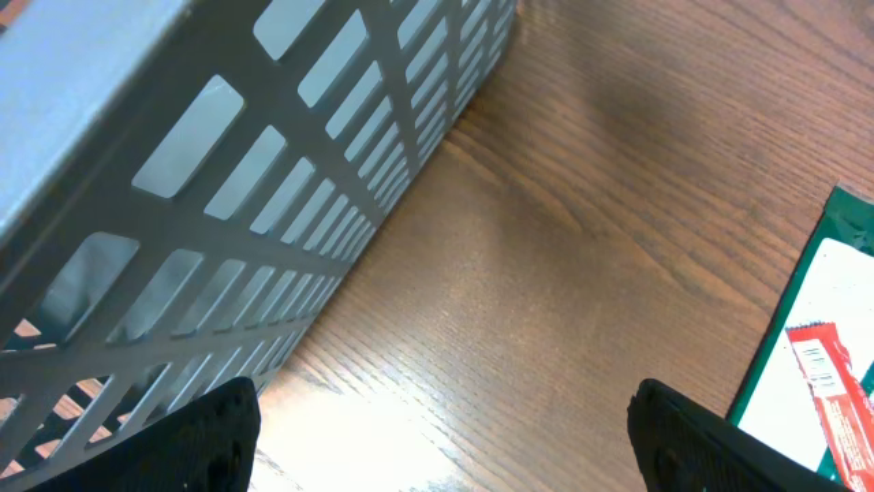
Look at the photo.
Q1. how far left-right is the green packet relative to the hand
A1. 9.8 in to the right.

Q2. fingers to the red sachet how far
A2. 12.0 in.

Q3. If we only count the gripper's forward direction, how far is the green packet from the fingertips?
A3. 6.7 in.

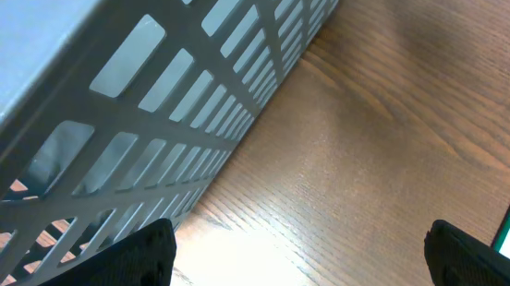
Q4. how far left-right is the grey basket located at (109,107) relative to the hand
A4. 2.6 in to the left.

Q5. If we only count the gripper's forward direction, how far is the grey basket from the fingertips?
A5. 1.1 in.

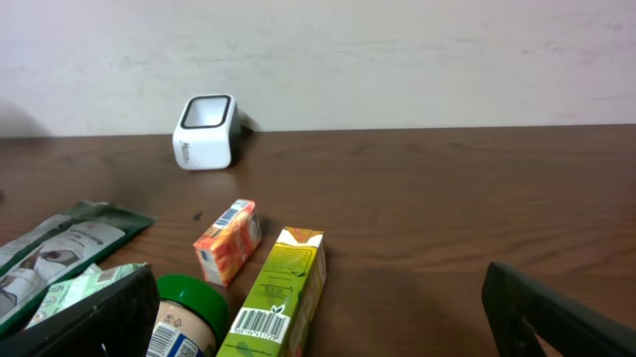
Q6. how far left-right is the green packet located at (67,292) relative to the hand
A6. 8.6 in to the left.

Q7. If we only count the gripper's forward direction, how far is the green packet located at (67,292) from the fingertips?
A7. 5.5 in.

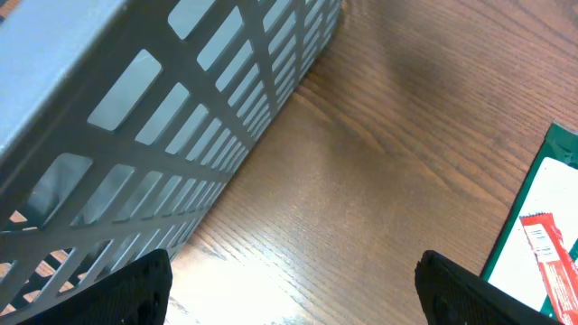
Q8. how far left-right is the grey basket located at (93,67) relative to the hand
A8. 2.2 in to the left.

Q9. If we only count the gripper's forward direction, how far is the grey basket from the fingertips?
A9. 0.6 in.

